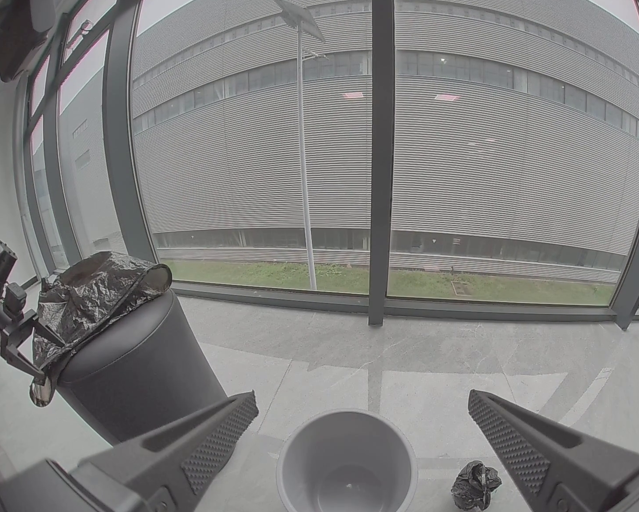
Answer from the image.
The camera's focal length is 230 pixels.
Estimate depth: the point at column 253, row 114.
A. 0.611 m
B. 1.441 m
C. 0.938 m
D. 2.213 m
C
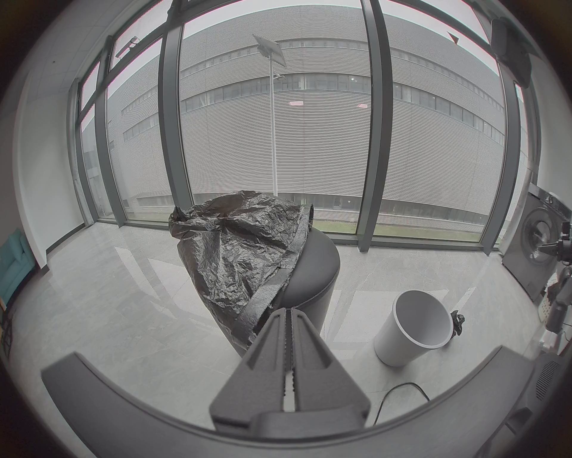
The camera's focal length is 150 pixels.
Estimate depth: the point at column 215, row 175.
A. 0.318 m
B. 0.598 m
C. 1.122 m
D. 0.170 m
C
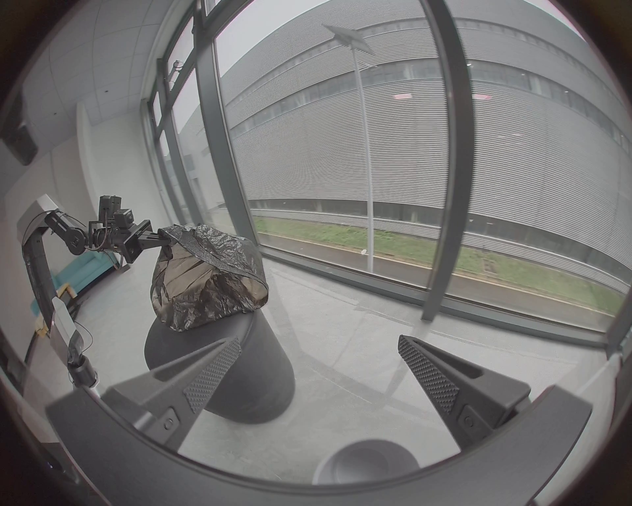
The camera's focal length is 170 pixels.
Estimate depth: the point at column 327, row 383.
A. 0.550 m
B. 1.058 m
A
